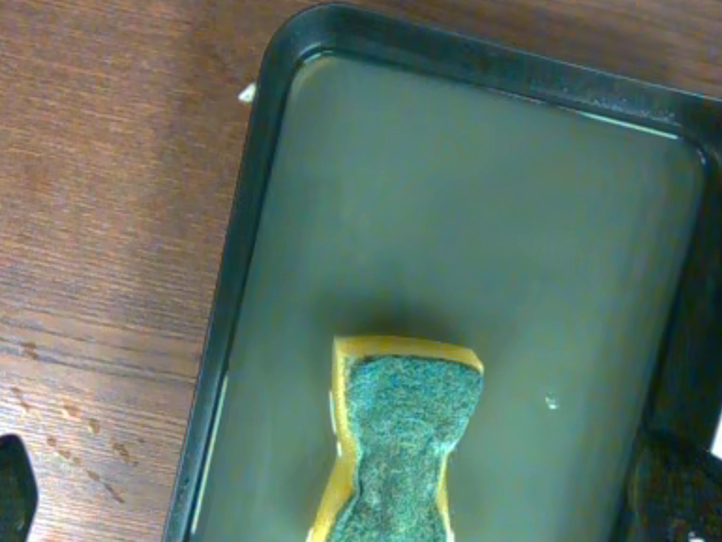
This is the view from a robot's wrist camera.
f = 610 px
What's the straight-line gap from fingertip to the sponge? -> About 5.2 inches.
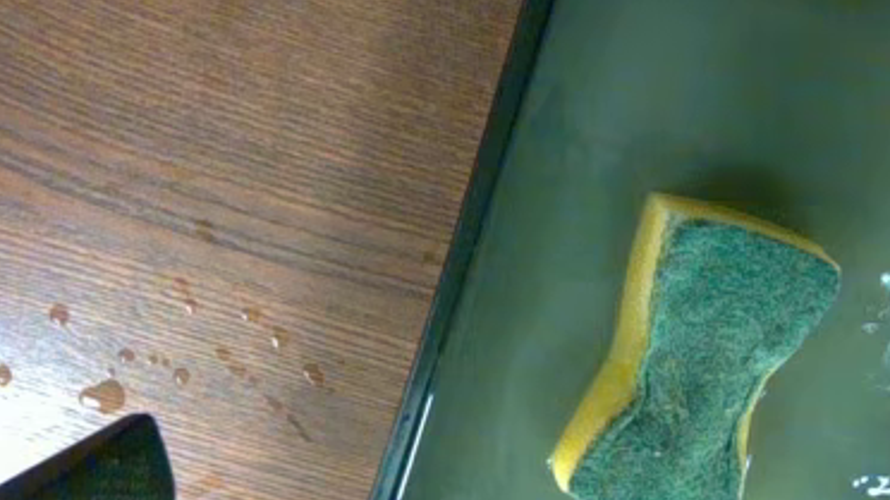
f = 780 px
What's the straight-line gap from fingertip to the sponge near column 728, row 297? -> About 5.2 inches.
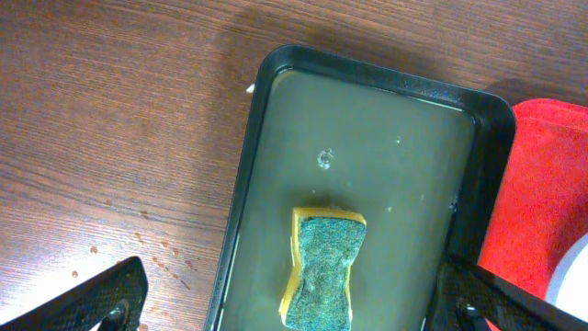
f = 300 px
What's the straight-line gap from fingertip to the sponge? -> About 5.2 inches.
